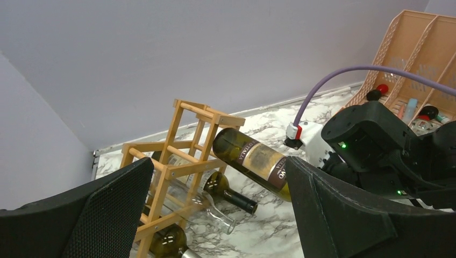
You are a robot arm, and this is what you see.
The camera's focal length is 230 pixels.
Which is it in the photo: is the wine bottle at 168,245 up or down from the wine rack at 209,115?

Down

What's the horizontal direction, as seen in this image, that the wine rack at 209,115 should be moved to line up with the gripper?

Right

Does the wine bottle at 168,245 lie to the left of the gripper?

Yes

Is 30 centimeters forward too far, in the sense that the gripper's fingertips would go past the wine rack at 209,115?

Yes

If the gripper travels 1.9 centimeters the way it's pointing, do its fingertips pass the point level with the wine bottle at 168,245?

No

